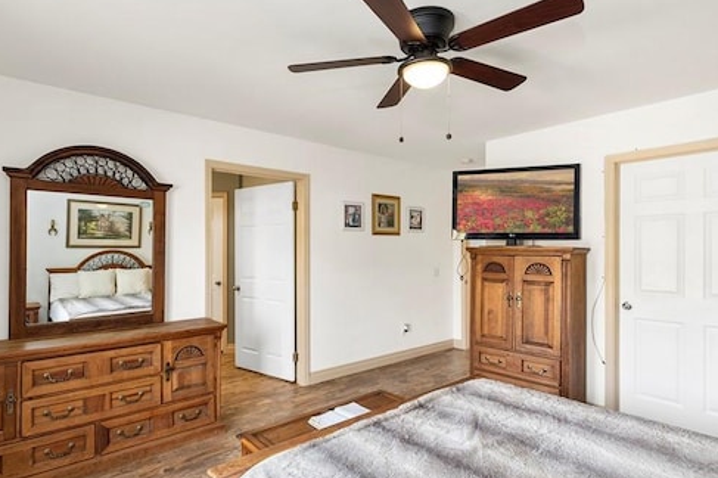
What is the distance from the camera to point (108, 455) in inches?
98.1

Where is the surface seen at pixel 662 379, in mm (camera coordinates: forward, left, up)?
(3105, -2194, -1022)

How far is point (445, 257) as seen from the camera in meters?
5.61

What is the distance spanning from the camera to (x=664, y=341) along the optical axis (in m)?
3.12

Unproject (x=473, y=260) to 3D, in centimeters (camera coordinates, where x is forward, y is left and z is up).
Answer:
(366, -98, -19)

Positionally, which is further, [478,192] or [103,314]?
[478,192]

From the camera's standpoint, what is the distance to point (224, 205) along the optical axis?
503 centimetres

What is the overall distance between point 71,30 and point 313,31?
117cm

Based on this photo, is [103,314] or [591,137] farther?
[591,137]

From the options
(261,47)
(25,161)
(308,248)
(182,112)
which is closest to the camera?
(261,47)

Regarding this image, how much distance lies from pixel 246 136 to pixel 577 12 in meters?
2.83

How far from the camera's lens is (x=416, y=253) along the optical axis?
5.21 metres

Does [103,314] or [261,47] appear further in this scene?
[103,314]

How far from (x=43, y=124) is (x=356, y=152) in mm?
2759

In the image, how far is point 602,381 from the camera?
3.35 metres

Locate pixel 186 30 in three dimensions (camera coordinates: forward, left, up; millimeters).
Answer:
(2029, 836, 1006)

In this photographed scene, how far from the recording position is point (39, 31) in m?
2.02

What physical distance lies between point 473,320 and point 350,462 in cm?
249

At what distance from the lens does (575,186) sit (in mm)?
3393

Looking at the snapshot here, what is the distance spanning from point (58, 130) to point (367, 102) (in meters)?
2.08

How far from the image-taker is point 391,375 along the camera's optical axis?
4432 mm

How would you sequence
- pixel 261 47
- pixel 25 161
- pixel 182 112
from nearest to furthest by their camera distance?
pixel 261 47 < pixel 25 161 < pixel 182 112

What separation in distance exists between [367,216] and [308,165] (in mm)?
912
